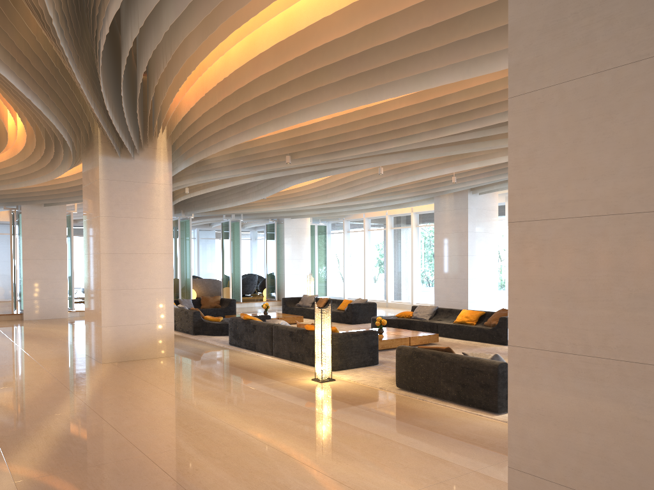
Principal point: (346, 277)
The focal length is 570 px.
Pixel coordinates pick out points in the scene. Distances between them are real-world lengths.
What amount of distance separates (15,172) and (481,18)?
38.3 ft

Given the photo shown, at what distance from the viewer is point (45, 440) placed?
5.41 meters

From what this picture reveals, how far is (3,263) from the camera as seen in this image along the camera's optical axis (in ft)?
77.3

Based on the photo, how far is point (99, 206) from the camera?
9549 mm

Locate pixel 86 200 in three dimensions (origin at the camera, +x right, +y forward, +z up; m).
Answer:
(-4.73, 10.30, 1.41)

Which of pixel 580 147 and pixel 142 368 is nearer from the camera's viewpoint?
pixel 580 147

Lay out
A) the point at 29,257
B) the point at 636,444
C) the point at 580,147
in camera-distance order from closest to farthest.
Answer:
the point at 636,444
the point at 580,147
the point at 29,257

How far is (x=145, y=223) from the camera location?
1000 cm

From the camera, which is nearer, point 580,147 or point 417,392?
point 580,147

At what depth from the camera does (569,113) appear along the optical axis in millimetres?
2587

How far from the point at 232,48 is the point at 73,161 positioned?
5.76 meters

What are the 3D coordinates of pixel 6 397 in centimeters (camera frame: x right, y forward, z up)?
(-433, 721, -152)

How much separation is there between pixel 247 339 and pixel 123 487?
22.0ft

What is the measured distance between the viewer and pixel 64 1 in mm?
4484

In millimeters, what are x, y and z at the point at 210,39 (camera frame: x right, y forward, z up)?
(-1438, 5981, 2520)

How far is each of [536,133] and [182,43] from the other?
4717mm

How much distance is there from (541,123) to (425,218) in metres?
17.5

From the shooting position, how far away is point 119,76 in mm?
8045

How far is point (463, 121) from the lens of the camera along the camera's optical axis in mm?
7659

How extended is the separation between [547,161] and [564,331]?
80 cm

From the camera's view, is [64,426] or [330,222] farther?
[330,222]

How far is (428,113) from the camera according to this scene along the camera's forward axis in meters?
7.92

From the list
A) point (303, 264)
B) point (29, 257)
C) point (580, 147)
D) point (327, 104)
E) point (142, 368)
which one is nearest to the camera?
point (580, 147)
